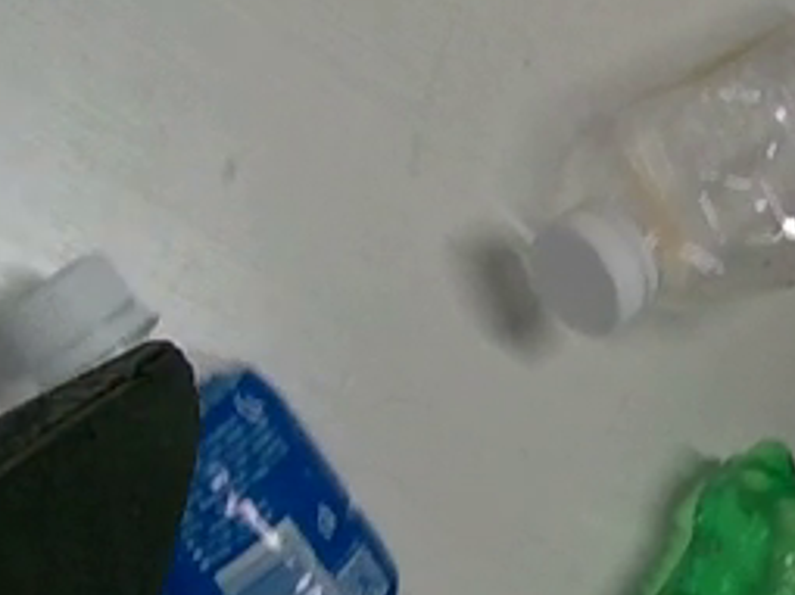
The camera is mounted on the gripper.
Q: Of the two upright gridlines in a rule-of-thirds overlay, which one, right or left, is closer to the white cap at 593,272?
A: Right.
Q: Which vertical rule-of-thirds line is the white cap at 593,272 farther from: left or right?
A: Left.
